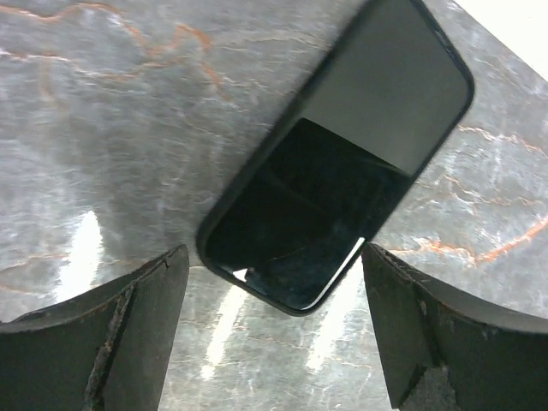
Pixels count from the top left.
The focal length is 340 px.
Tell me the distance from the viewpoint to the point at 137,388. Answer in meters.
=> 0.095
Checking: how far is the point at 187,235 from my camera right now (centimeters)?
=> 15.2
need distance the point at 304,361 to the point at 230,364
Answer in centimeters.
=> 4.4
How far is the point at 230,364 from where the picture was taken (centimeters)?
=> 17.8
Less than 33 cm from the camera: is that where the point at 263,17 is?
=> yes
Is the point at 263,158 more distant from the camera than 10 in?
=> no
